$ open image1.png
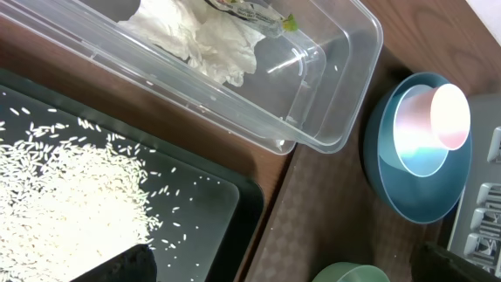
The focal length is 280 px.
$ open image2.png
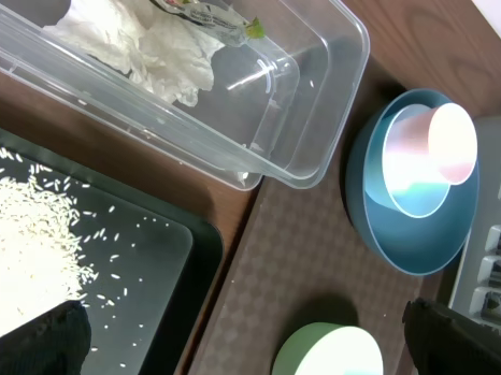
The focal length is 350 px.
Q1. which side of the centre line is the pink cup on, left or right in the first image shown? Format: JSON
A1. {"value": "right"}

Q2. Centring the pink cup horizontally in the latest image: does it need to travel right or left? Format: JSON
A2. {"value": "left"}

